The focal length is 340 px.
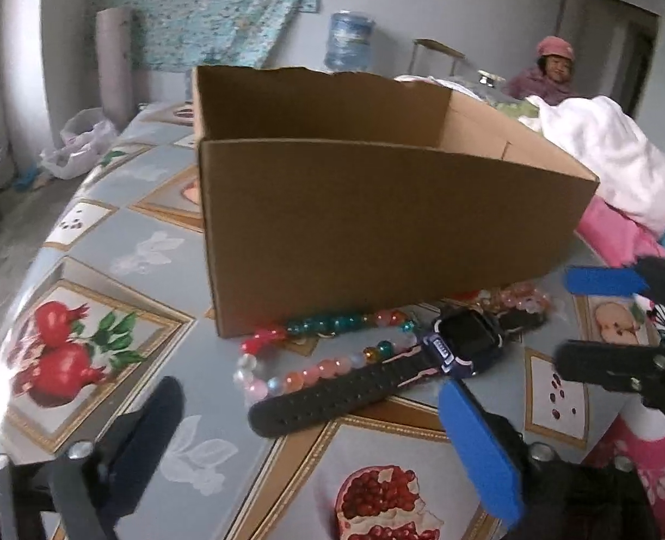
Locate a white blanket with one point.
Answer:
[617, 166]

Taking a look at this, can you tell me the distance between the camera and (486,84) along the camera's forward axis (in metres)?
1.037

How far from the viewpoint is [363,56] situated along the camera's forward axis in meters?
1.679

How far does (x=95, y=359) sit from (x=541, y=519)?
207 mm

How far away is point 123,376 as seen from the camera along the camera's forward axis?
5.80 inches

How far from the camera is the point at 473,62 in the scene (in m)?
1.980

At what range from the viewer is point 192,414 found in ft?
0.465

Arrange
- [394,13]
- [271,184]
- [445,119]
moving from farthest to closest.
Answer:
1. [394,13]
2. [445,119]
3. [271,184]

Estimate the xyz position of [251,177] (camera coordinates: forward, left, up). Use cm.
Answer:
(11.9, 3.0, 3.5)

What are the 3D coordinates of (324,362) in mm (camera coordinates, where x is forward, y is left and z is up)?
(170, 4, -48)

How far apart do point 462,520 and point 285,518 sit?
8.9 centimetres

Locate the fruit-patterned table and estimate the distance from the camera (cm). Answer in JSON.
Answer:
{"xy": [133, 274], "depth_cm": 20.1}

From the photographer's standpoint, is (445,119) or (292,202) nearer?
(292,202)

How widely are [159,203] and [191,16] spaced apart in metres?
1.899

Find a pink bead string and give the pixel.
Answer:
[513,302]

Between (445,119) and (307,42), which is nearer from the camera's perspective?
(445,119)

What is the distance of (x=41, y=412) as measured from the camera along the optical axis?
11.6cm

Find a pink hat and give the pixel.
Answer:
(554, 47)

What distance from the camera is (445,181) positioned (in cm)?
15.3

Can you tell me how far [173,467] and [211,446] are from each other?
22 mm

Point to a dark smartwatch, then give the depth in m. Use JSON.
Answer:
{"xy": [464, 339], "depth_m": 0.188}

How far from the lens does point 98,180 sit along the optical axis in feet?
0.955
